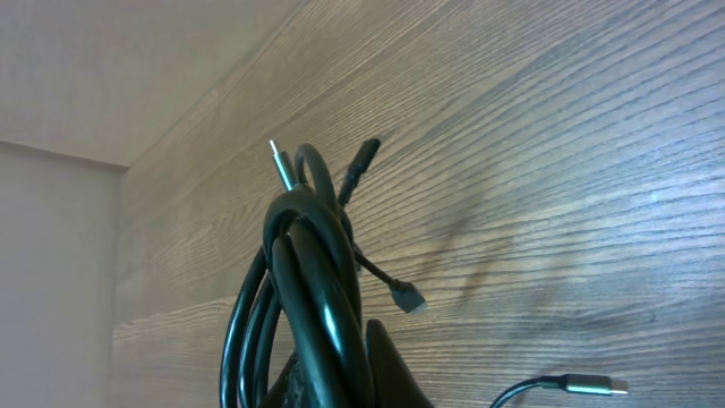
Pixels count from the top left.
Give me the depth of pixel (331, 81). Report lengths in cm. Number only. 44.9
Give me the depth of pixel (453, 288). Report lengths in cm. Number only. 30.8
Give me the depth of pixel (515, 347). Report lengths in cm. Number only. 27.0
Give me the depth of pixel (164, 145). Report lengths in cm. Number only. 78.2
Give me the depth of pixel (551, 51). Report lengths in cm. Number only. 28.1
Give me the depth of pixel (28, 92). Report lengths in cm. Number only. 62.7
